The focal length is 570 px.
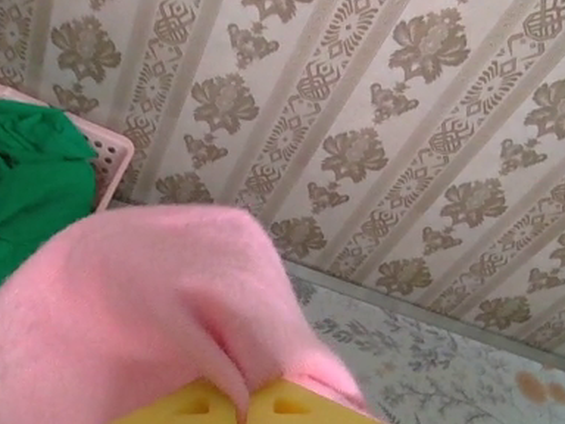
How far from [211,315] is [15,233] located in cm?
42.1

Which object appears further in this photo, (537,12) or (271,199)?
(271,199)

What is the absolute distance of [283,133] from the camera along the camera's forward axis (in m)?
0.575

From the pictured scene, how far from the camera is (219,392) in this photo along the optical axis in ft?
0.279

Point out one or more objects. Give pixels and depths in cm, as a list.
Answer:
- light pink t-shirt (124, 298): 10.3 cm
- green t-shirt (27, 187): 47.7 cm

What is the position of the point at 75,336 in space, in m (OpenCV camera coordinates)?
(-0.039, 0.024, 0.106)

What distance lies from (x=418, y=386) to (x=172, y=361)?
59.0cm

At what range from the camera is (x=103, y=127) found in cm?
58.6

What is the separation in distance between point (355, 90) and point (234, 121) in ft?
0.401

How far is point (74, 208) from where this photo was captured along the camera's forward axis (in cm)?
49.5

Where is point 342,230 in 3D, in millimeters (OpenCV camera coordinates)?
(67, 21, 665)

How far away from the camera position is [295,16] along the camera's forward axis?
0.490 metres

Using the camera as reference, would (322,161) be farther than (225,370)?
Yes

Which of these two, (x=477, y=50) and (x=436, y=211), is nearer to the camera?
(x=477, y=50)

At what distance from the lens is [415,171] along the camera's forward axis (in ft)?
1.962

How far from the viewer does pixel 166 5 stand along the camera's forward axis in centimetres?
48.8

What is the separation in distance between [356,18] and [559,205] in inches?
11.80

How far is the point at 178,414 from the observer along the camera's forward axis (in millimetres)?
79
